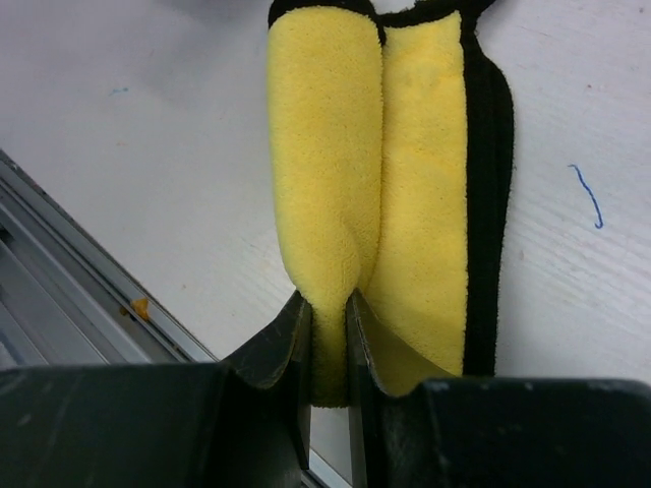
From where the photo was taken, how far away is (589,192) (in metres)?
0.133

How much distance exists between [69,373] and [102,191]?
239 mm

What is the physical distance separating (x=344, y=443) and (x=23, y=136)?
30.6 cm

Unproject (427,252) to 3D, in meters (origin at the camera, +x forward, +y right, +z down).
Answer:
(0.143, 0.033, 0.001)

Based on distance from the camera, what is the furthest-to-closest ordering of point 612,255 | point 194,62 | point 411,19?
point 194,62 → point 411,19 → point 612,255

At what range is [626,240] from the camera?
12.6cm

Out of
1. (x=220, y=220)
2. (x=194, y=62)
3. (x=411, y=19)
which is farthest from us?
(x=194, y=62)

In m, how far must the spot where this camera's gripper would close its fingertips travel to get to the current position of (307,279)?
0.026

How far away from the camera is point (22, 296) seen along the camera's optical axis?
0.824ft

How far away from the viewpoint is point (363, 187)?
0.138m

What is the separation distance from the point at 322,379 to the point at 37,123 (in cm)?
29.0

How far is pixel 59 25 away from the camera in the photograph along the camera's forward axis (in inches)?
11.37

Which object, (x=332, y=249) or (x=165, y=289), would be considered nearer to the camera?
(x=332, y=249)

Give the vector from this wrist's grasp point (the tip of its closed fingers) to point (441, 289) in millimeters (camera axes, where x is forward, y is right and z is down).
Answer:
(-9, 39, -4)

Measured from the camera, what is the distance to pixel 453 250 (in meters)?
0.141

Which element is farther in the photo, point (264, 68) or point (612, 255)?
point (264, 68)

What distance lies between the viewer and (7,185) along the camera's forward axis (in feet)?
0.927

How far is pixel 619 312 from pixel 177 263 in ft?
0.615

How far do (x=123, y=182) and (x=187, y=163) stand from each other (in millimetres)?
49

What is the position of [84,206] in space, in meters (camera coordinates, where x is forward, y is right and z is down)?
(0.243, -0.152, -0.027)

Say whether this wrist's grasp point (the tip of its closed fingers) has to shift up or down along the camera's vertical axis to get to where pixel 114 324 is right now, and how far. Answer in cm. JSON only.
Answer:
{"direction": "down", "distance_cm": 2.2}

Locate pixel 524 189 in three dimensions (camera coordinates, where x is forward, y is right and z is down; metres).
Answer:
(0.141, 0.068, -0.022)

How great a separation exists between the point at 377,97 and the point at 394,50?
0.028 meters

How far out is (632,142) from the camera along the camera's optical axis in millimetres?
130

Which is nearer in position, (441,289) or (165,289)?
(441,289)

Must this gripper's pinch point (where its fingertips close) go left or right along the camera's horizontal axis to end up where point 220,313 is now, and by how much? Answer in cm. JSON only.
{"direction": "left", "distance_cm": 5.2}

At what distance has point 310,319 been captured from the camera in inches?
4.62
